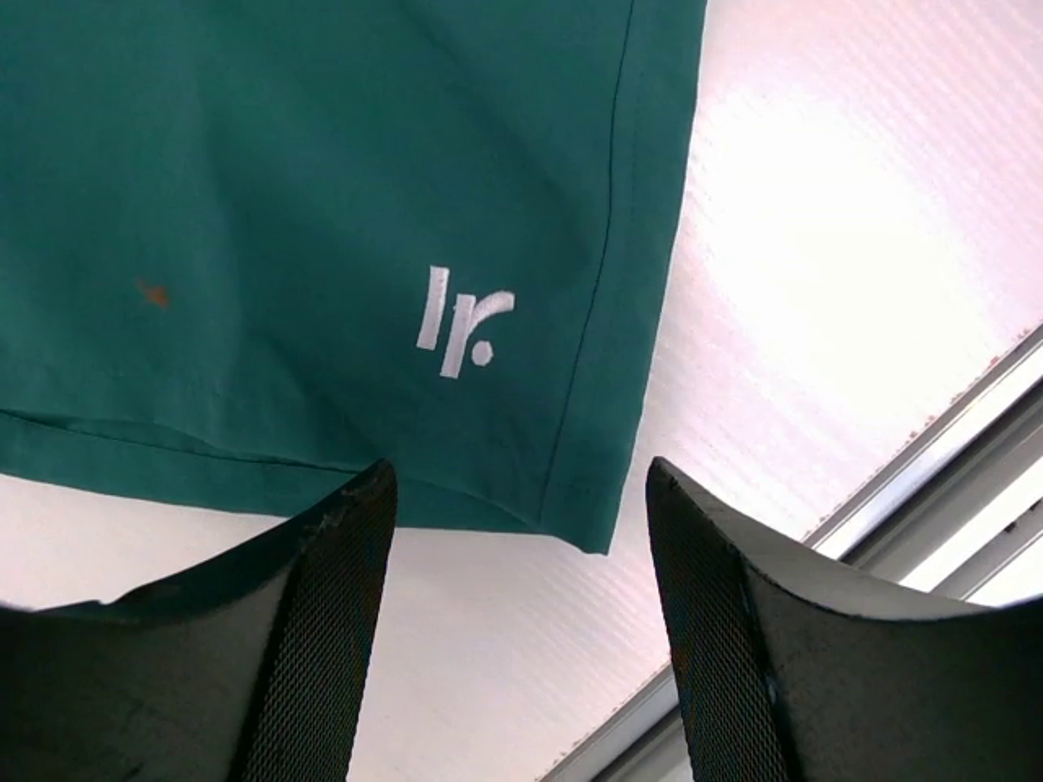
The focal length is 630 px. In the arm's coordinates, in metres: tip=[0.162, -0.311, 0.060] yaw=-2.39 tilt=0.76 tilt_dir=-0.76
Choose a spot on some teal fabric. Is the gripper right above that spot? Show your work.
Teal fabric: pixel (240, 180)
Where the gripper would land: (537, 420)
Gap right in the image ≈ -0.084 m
Gap up in the image ≈ 0.069 m
Image right, in the arm's axes = (cos(yaw), sin(yaw)) = (cos(-2.39), sin(-2.39)) = (-0.731, -0.683)
Image up, in the arm's axes = (-sin(yaw), cos(yaw)) = (0.683, -0.731)
Move = gap right × image right + gap up × image up = -0.084 × (-0.731, -0.683) + 0.069 × (0.683, -0.731) = (0.109, 0.007) m
New position = tip + move = (0.162, -0.311) + (0.109, 0.007) = (0.271, -0.304) m
Length of the move = √(0.109² + 0.007²) = 0.109 m
Lined up (within 0.02 m)? 0.109 ≥ 0.02, so no
